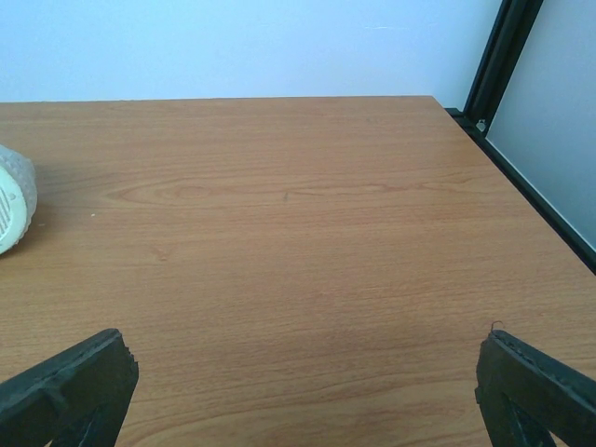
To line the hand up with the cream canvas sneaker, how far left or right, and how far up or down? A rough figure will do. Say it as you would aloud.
left: eighteen centimetres / up: zero centimetres
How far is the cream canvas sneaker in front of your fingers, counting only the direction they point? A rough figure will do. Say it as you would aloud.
fourteen centimetres
